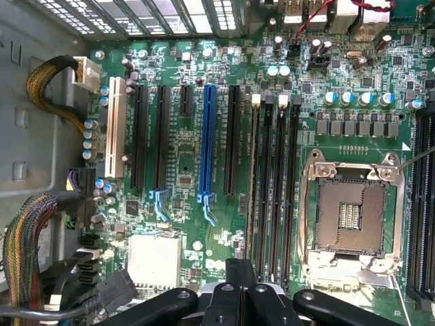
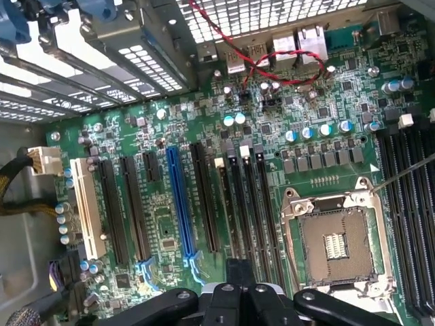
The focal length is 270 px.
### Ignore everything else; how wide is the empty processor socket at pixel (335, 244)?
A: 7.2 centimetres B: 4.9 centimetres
B

